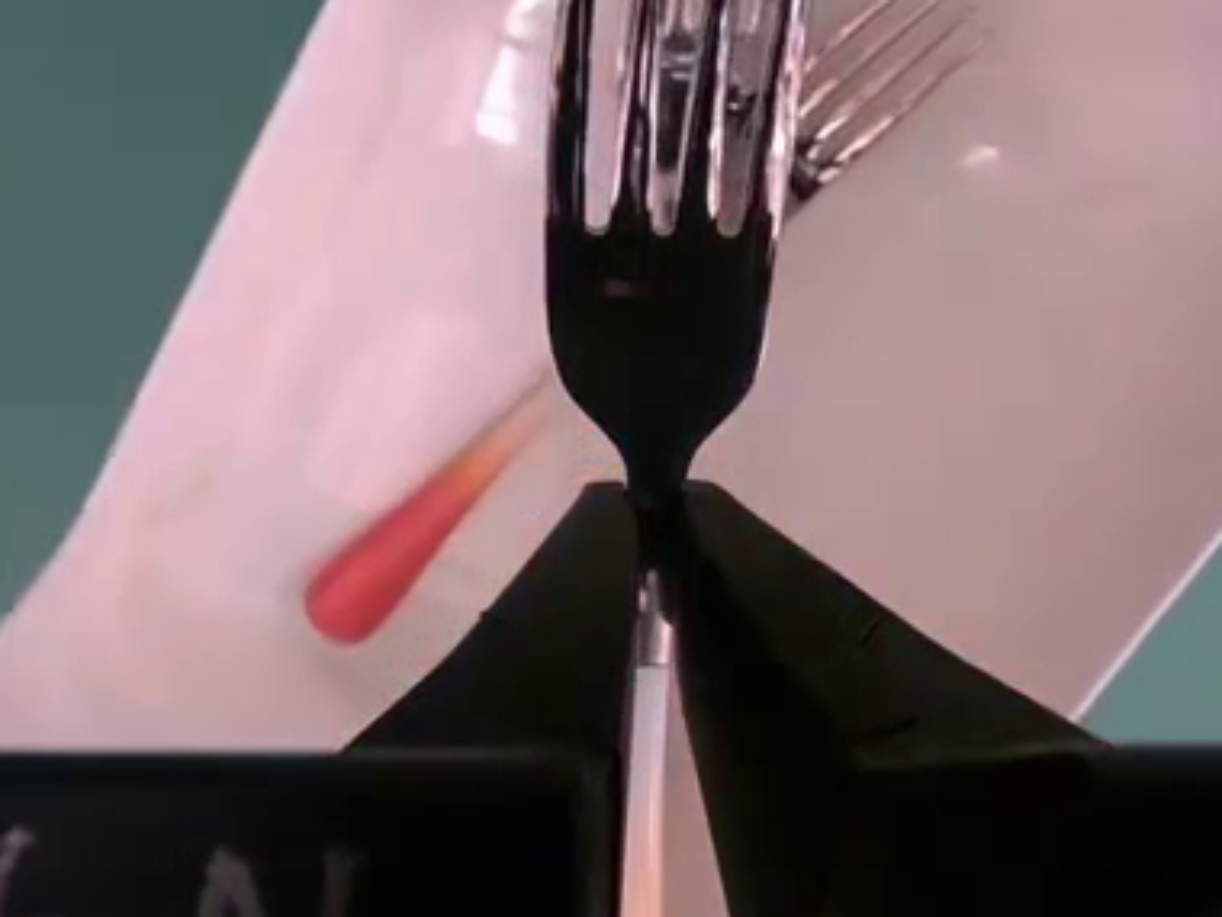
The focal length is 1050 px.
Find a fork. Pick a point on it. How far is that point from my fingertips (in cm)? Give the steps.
Where the fingertips would meet: pixel (676, 539), depth ≈ 10.9 cm
Fork: pixel (654, 281), depth ≈ 10.3 cm
Ahead = object depth - fingertip depth = 10.3 - 10.9 = -0.6 cm
Right of the fingertips ≈ -0.3 cm
Down from the fingertips ≈ -2.6 cm
Distance = sqrt(ahead^2 + right^2 + down^2) = sqrt((-0.6)^2 + (-0.3)^2 + (-2.6)^2) = 2.7 cm
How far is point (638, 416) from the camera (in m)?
0.104
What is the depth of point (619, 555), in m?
0.088
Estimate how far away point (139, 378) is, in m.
0.215
